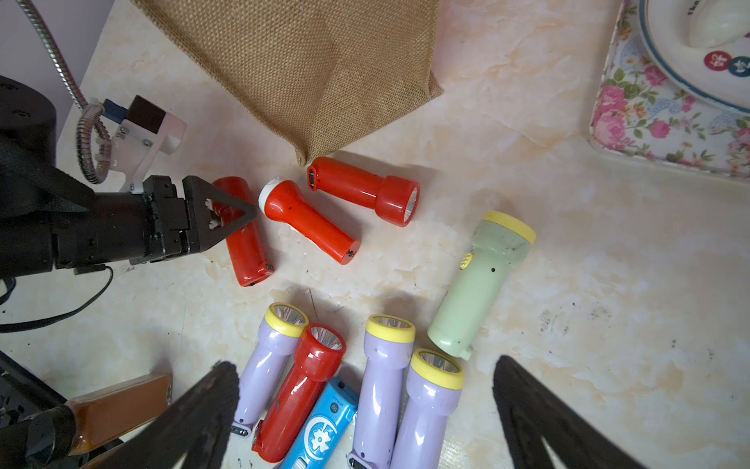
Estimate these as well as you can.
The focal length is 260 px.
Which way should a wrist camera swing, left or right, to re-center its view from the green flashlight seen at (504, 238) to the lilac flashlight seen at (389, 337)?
left
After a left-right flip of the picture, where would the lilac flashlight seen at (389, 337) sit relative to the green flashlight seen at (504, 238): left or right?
right
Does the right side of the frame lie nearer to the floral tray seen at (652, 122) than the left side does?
yes
